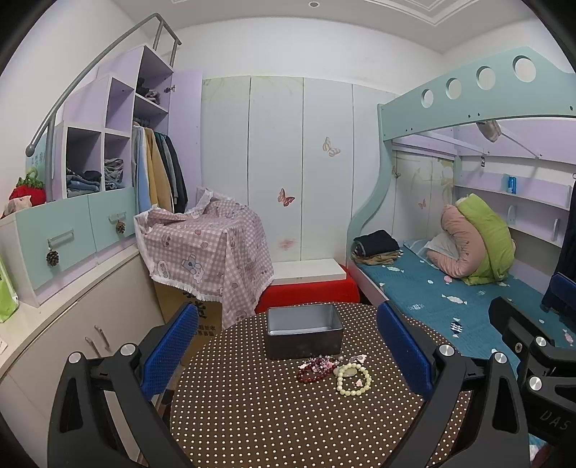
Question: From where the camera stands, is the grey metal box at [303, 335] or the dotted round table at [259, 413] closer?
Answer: The dotted round table.

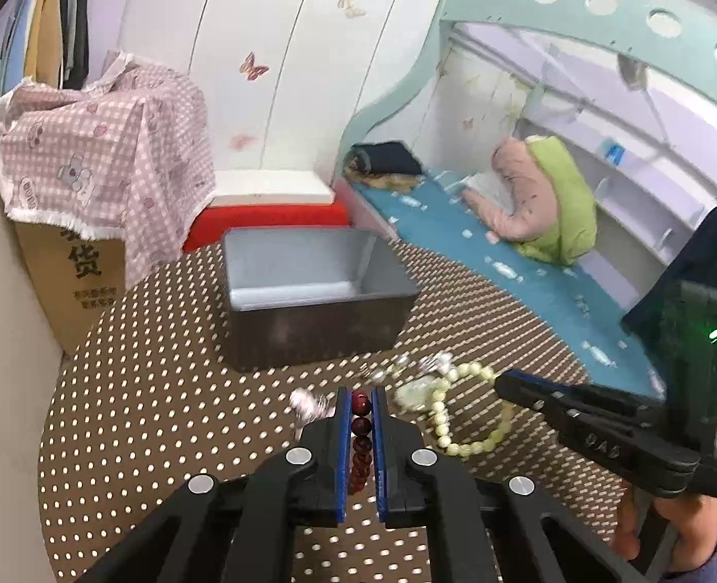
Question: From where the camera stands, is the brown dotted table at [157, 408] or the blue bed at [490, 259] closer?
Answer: The brown dotted table.

